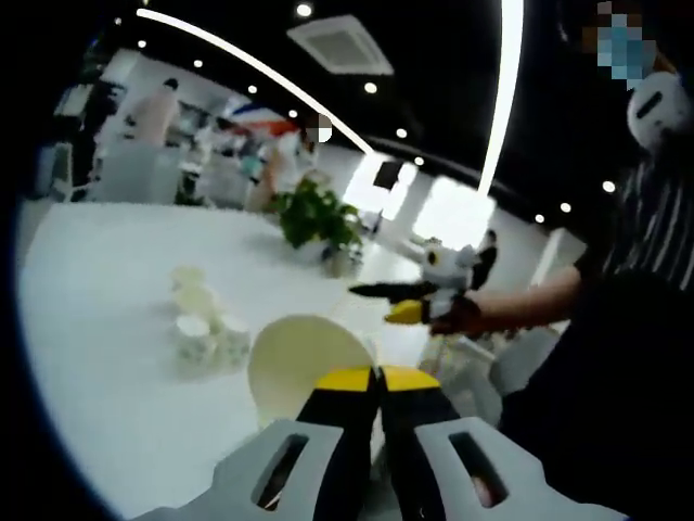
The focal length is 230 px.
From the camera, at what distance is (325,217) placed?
805 mm

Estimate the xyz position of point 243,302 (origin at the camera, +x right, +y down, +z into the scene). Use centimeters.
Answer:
(-30.1, 8.2, 47.9)

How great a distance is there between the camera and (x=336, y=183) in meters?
5.459

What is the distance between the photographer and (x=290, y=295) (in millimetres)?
615

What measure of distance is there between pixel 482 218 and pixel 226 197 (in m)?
4.857

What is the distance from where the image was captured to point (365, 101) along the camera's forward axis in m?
3.385

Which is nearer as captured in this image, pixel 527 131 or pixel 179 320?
pixel 179 320

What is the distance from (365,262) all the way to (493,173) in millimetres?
3761

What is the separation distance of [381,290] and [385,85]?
3.581 meters

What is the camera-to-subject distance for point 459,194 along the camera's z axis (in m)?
4.840

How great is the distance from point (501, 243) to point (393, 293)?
4.921 m

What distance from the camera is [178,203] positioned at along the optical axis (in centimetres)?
189.5

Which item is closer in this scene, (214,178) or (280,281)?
(280,281)

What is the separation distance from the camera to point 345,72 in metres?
2.001

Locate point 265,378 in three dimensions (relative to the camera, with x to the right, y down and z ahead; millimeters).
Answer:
(-56, 58, 102)

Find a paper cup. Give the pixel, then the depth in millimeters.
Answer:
[298,364], 102 millimeters

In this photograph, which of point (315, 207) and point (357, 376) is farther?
point (315, 207)

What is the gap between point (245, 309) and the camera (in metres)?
0.459
